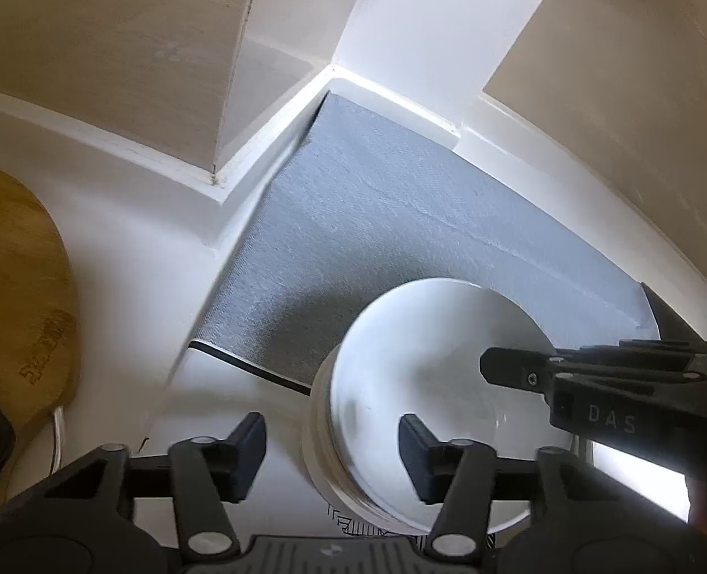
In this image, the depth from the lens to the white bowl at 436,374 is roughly 0.186 m.
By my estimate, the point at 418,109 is 0.402 m from the camera.
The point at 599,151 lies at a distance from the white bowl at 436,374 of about 0.499 m.
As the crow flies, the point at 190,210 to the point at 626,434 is 0.263 m.
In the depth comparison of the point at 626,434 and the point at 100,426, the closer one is the point at 626,434.
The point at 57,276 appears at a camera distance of 0.214 m.
